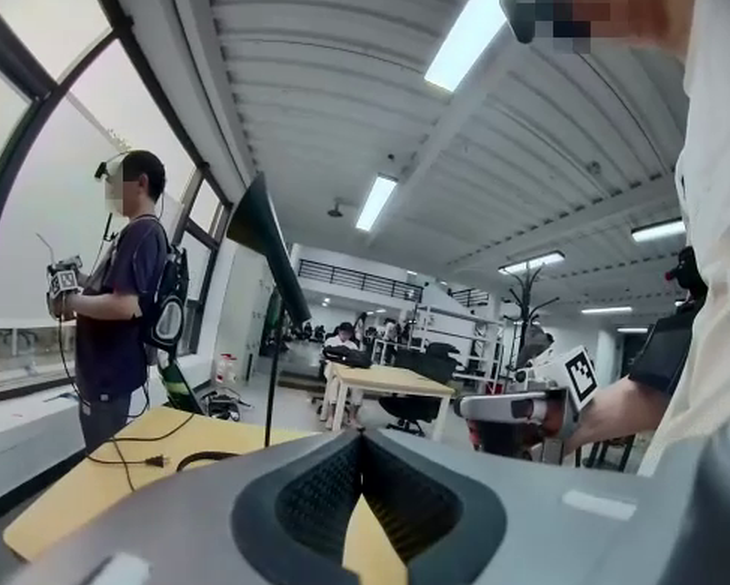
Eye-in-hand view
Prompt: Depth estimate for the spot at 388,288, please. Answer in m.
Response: 5.020

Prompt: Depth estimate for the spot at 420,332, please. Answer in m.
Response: 4.234

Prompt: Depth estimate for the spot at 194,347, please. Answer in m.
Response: 2.520

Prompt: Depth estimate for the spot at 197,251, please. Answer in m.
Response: 2.391

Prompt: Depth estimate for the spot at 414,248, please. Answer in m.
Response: 4.354

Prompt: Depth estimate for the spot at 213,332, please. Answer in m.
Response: 2.617

